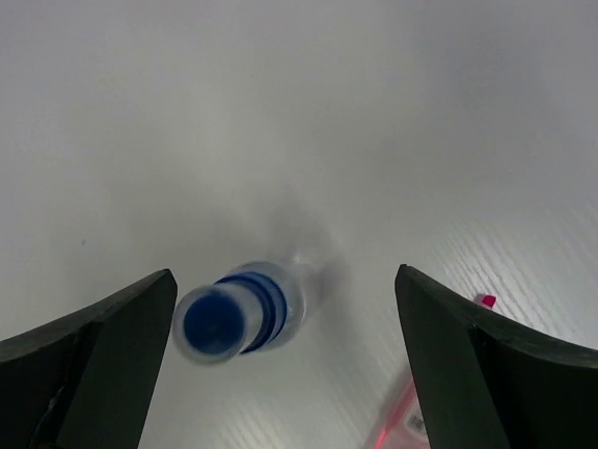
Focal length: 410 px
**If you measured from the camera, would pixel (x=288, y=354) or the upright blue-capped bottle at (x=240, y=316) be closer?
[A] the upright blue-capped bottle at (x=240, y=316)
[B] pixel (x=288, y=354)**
[A] the upright blue-capped bottle at (x=240, y=316)

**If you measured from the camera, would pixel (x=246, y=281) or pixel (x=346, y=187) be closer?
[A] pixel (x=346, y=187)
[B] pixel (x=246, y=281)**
[B] pixel (x=246, y=281)

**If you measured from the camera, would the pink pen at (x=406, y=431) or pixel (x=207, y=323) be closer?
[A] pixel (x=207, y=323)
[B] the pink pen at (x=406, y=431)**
[A] pixel (x=207, y=323)

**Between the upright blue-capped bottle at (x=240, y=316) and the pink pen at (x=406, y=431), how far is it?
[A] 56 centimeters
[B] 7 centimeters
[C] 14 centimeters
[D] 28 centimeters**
[C] 14 centimeters

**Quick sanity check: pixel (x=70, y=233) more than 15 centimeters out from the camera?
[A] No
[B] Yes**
[B] Yes

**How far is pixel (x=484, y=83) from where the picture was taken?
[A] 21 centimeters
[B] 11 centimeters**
[A] 21 centimeters

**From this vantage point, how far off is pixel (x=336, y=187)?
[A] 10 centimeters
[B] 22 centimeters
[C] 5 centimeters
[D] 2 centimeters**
[B] 22 centimeters

